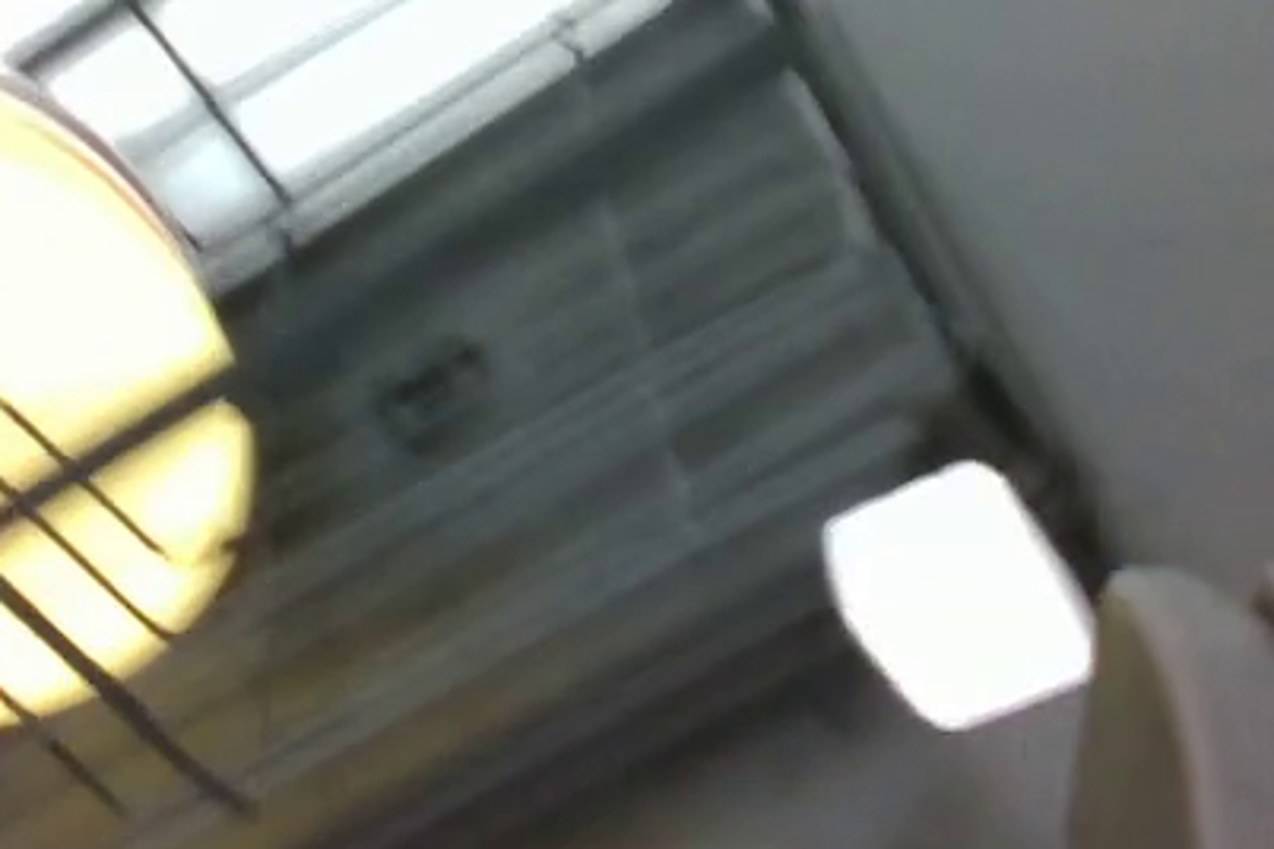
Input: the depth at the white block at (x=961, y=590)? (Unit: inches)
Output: I'd estimate 15.5 in.
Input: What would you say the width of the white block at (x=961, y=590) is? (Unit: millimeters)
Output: It measures about 44 mm.
